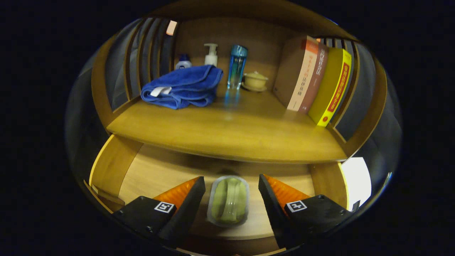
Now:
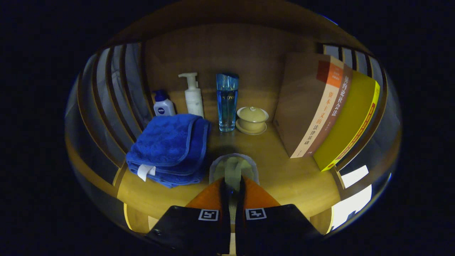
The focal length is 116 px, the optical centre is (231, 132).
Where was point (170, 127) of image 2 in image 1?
[192, 69]
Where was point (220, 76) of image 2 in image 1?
[235, 46]
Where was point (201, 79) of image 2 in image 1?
[220, 50]
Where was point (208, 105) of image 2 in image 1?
hidden
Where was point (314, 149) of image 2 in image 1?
[308, 106]
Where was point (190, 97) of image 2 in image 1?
[209, 59]
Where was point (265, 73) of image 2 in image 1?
[268, 52]
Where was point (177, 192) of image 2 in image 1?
[181, 112]
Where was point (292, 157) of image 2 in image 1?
[288, 108]
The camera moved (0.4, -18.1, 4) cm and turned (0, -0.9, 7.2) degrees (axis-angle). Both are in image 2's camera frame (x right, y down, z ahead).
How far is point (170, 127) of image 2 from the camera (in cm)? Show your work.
In image 1: (192, 69)
Lens distortion: too large to triangulate
Depth ≈ 23.7 cm
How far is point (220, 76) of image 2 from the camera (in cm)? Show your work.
In image 1: (235, 46)
Lens distortion: too large to triangulate
Depth ≈ 25.8 cm
